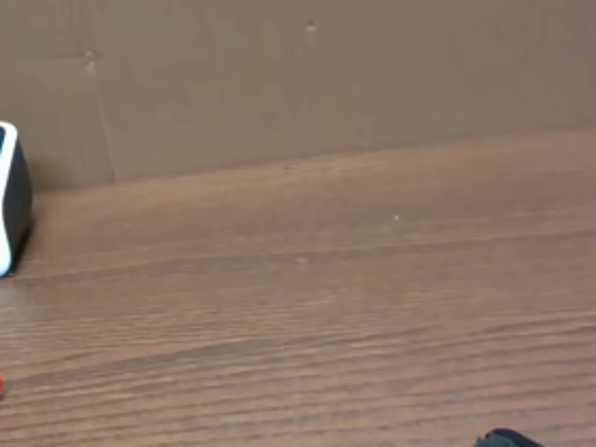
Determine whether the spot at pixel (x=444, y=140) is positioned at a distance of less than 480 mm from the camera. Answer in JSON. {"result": false}
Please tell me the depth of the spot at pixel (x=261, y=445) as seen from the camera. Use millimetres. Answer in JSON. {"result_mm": 342}
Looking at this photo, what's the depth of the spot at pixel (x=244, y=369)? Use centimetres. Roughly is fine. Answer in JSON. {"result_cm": 39}
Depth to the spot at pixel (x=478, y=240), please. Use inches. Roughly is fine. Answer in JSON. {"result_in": 20}
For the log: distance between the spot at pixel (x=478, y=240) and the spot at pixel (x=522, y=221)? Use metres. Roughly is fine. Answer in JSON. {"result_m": 0.04}
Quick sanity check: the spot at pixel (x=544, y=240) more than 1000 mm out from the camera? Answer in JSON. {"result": false}
